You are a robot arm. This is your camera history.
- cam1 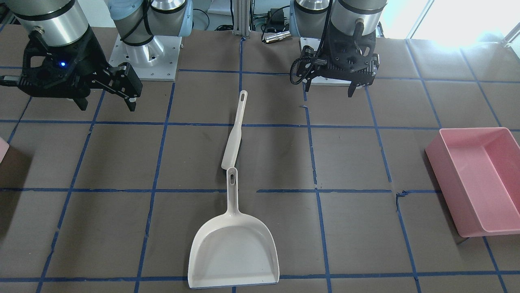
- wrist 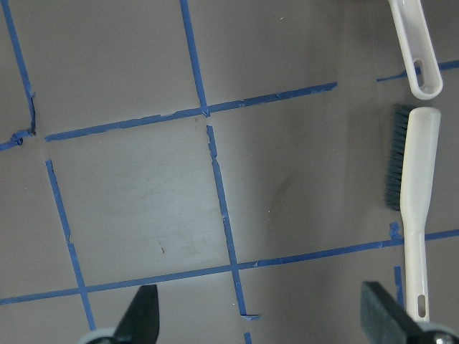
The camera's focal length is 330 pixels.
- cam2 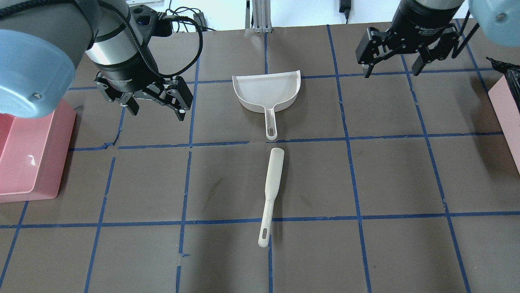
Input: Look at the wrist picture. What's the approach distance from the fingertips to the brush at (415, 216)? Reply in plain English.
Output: About 26.5 cm along the axis.
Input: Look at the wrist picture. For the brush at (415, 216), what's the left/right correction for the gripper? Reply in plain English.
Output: 22.1 cm right.
